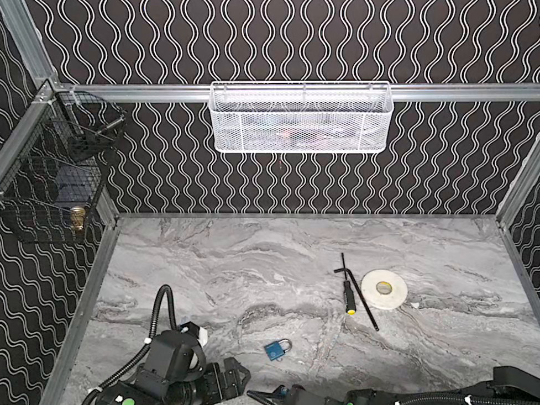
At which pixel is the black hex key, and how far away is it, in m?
(346, 269), 1.095 m
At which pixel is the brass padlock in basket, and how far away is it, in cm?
(77, 211), 82.6 cm
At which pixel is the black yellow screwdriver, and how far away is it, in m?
(348, 300), 1.014 m
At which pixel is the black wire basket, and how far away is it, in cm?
(45, 189), 94.4 cm
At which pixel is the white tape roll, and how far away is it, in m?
(386, 290), 1.060 m
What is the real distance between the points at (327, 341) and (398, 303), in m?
0.208
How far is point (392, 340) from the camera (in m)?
0.976
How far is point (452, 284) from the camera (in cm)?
107.2
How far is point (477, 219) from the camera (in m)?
1.221
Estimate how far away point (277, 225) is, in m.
1.208
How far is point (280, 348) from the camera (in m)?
0.947
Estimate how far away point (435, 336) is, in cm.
98.2
